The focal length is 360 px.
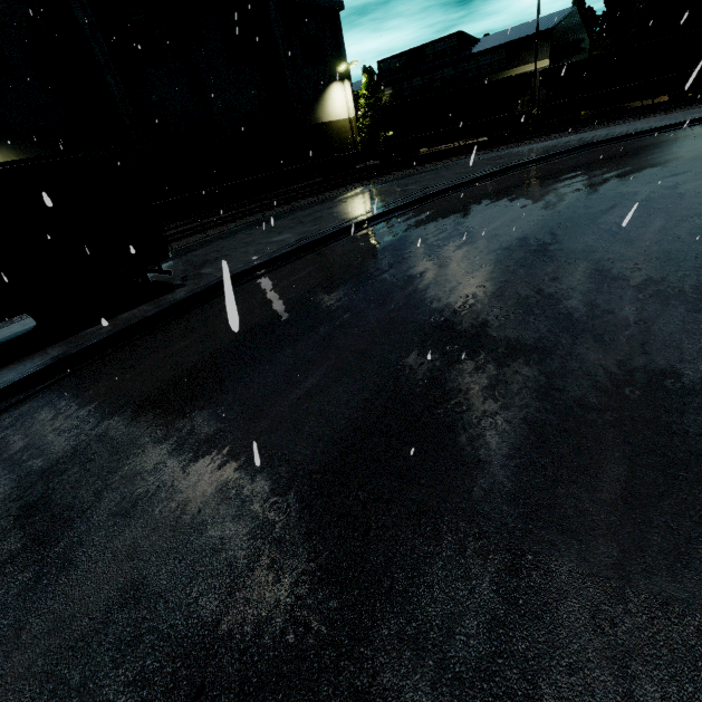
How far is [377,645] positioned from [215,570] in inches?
61.0

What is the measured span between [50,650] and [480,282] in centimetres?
768

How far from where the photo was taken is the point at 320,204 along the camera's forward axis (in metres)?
20.5

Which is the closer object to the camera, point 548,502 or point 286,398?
point 548,502

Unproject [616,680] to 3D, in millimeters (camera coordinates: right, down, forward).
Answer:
(1561, 1934, 2095)

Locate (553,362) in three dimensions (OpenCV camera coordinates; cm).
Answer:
(265, 14, 468)

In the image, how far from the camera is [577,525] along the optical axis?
288 cm

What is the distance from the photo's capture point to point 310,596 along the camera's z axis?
9.25 ft

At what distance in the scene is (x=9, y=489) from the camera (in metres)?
4.66

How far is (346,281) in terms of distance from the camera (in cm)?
890

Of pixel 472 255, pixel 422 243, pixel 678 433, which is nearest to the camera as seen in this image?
pixel 678 433

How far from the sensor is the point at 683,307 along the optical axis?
5141mm

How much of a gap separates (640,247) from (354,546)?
8.01 metres

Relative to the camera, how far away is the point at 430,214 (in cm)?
1329

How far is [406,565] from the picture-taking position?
2.88 metres

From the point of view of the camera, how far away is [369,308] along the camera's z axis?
7266 mm

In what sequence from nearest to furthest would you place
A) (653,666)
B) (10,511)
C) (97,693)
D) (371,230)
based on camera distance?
(653,666) < (97,693) < (10,511) < (371,230)

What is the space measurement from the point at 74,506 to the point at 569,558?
16.8ft

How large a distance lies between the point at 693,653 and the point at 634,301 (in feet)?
15.9

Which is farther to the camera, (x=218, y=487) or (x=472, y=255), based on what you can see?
(x=472, y=255)

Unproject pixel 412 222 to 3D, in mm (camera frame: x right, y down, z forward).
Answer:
(2193, -4608, 12811)

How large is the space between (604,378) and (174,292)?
10201 millimetres
